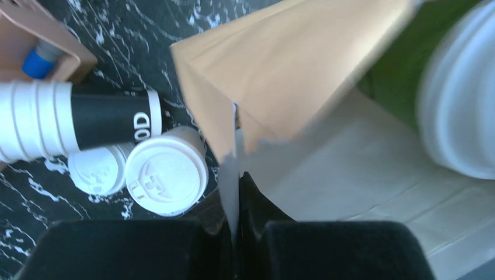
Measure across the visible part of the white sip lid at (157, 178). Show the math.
Actual span ≈ 8.8 cm
Opposite edges: (129, 191), (204, 159)
Span in pixels = √((204 − 129)² + (191 − 159)²) = 82 px
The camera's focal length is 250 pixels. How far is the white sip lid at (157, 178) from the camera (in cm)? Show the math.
Depth = focal length × actual span / span in pixels = 250 × 8.8 / 82 = 26.8 cm
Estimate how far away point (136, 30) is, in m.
0.33
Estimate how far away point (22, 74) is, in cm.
32.2
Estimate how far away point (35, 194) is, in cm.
40.0
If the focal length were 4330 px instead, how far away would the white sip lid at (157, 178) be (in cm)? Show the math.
Depth = focal length × actual span / span in pixels = 4330 × 8.8 / 82 = 464.7 cm
